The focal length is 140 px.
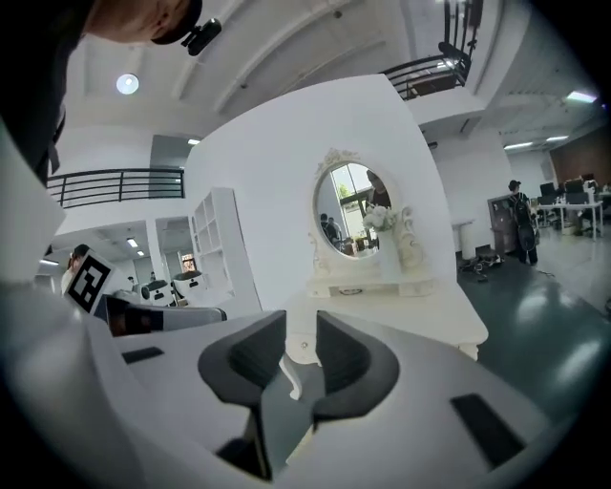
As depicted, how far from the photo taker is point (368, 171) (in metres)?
0.676

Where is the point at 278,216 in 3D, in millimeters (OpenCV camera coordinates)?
(-194, -208, 1090)

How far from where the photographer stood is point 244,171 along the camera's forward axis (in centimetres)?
127.7

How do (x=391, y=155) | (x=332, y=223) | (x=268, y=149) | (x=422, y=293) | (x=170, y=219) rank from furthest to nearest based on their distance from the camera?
(x=170, y=219), (x=268, y=149), (x=332, y=223), (x=391, y=155), (x=422, y=293)

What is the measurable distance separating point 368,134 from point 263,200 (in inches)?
35.22

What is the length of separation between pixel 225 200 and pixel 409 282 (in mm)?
1638

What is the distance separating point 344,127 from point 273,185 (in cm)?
64.8

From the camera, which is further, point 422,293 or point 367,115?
point 367,115

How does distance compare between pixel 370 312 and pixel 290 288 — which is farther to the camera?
pixel 290 288

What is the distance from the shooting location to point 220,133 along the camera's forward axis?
61.22 inches

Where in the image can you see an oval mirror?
(350, 221)

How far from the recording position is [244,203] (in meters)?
1.336

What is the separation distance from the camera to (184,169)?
2.823 meters

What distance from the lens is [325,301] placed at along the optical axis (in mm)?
786

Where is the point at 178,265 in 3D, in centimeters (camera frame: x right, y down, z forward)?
(-381.7, 66.6, 354.6)

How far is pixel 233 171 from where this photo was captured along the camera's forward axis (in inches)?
55.23

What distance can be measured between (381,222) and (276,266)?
0.902 metres

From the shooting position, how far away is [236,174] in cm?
137.0
